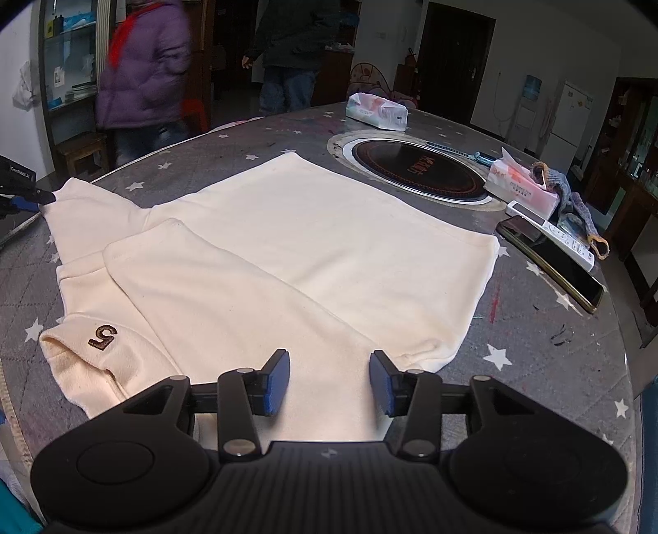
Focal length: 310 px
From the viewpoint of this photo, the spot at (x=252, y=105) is 128.6 inches away.
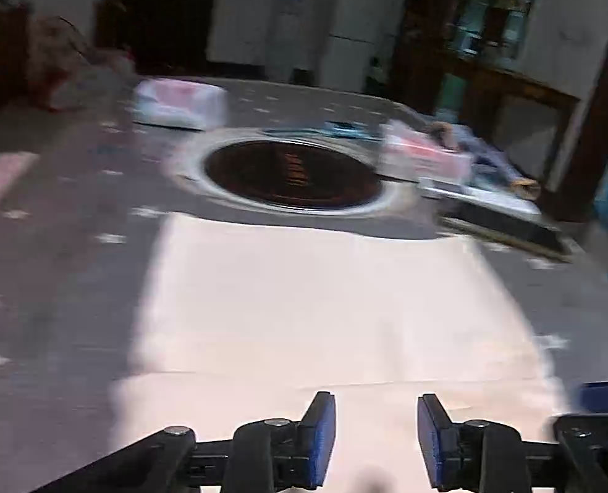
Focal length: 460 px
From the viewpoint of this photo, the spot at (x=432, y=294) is 13.8 inches away.
